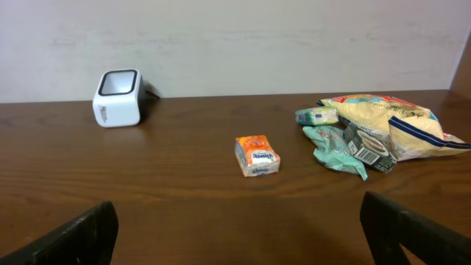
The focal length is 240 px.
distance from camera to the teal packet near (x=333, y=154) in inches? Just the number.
14.3
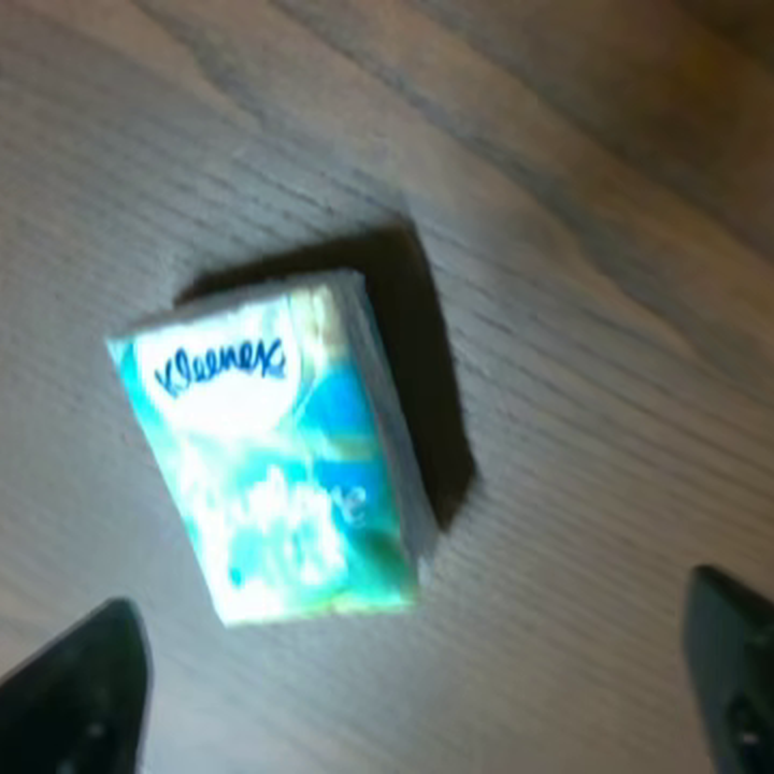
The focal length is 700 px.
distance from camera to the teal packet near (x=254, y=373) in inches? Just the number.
5.4
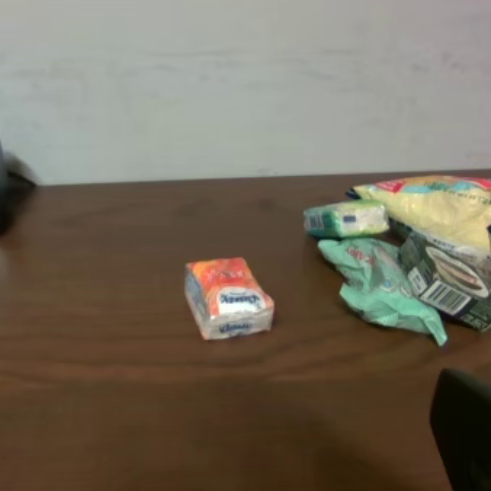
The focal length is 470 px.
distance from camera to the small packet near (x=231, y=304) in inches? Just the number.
13.9
